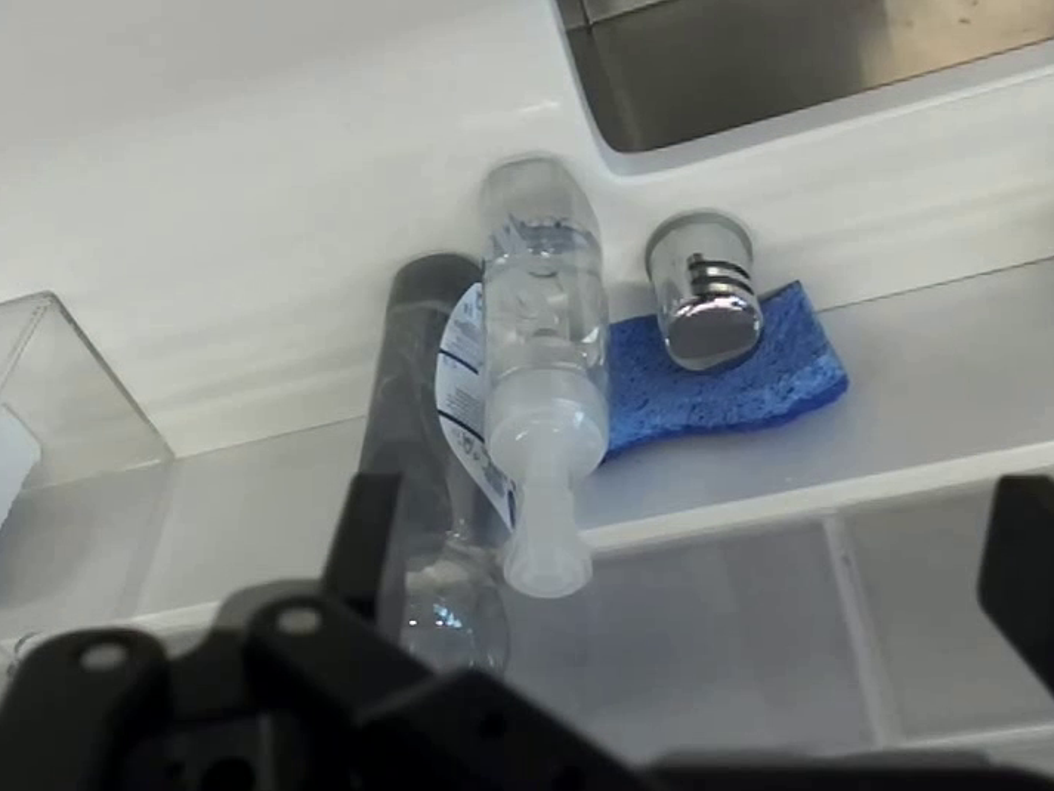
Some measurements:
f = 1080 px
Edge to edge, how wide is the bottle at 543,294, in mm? Approximately 41 mm.
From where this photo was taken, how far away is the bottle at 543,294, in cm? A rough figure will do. Depth: 40 cm.
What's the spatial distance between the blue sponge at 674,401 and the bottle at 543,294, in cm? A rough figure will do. Around 8 cm, point to point.
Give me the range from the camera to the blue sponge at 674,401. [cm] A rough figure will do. 44 cm from the camera.
